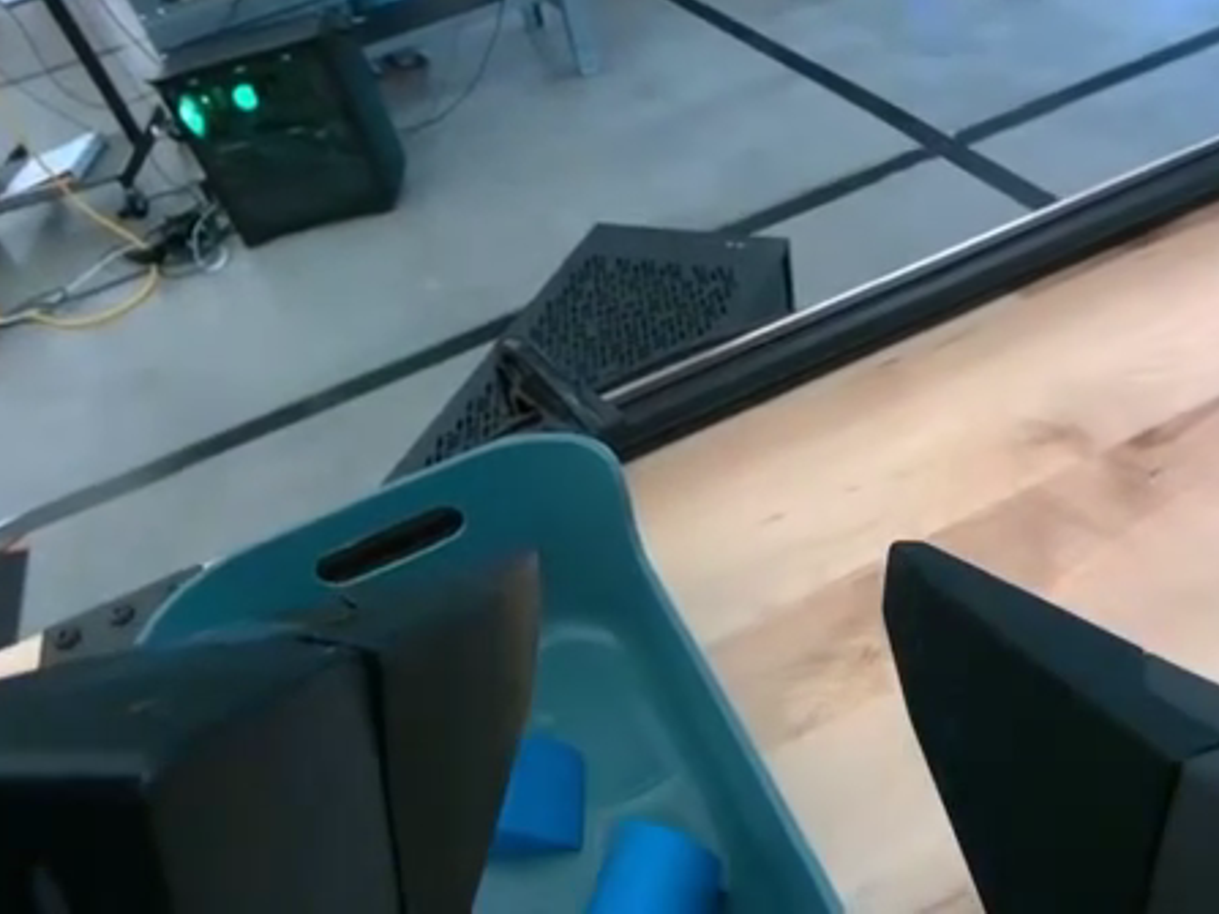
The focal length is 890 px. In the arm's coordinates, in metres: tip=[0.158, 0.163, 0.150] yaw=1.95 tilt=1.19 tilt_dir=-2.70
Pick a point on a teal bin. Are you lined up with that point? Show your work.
Teal bin: pixel (628, 694)
Going straight down, the gripper lands: below the picture
Error right in the picture ≈ -0.036 m
Error up in the picture ≈ 0.090 m
Picture right, in the arm's axes = (cos(yaw), sin(yaw)) = (cos(1.95), sin(1.95)) = (-0.370, 0.929)
Picture up, in the arm's axes = (-sin(yaw), cos(yaw)) = (-0.929, -0.370)
Move = error right × picture right + error up × picture up = -0.036 × (-0.370, 0.929) + 0.090 × (-0.929, -0.370) = (-0.070, -0.067) m
Target = tip + move = (0.158, 0.163) + (-0.070, -0.067) = (0.088, 0.096) m
Length of the move = √((-0.070)² + (-0.067)²) = 0.097 m
Lined up (within 0.02 m)? 0.097 ≥ 0.02, so no
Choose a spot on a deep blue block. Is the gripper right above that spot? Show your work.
Deep blue block: pixel (544, 795)
Going straight down, the gripper lands: below the picture
Error right in the picture ≈ -0.057 m
Error up in the picture ≈ 0.048 m
Picture right, in the arm's axes = (cos(yaw), sin(yaw)) = (cos(1.95), sin(1.95)) = (-0.370, 0.929)
Picture up, in the arm's axes = (-sin(yaw), cos(yaw)) = (-0.929, -0.370)
Move = error right × picture right + error up × picture up = -0.057 × (-0.370, 0.929) + 0.048 × (-0.929, -0.370) = (-0.024, -0.071) m
Target = tip + move = (0.158, 0.163) + (-0.024, -0.071) = (0.134, 0.092) m
Length of the move = √((-0.024)² + (-0.071)²) = 0.075 m
Lined up (within 0.02 m)? 0.075 ≥ 0.02, so no
